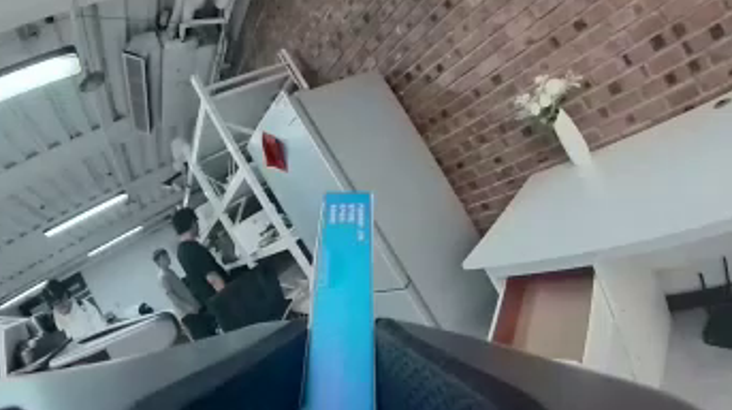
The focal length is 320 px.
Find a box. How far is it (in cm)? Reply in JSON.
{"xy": [346, 308], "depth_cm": 10.6}
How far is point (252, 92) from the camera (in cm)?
185.8
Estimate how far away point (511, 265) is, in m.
0.82
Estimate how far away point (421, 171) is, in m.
1.41
